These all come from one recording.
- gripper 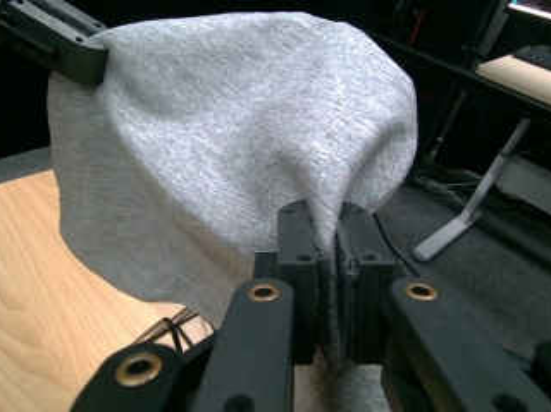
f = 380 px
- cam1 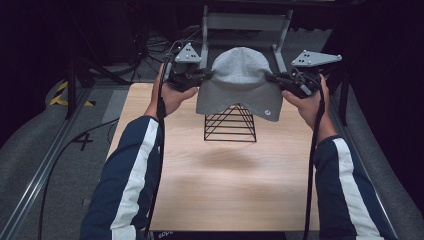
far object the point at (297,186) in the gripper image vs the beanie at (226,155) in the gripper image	beanie at (226,155) in the gripper image
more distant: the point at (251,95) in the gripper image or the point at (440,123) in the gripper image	point at (440,123) in the gripper image
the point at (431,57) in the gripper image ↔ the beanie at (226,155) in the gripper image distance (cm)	98.6
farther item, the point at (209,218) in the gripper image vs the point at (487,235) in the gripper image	point at (487,235) in the gripper image
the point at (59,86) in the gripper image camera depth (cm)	19.5
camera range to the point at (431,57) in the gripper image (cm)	96.7
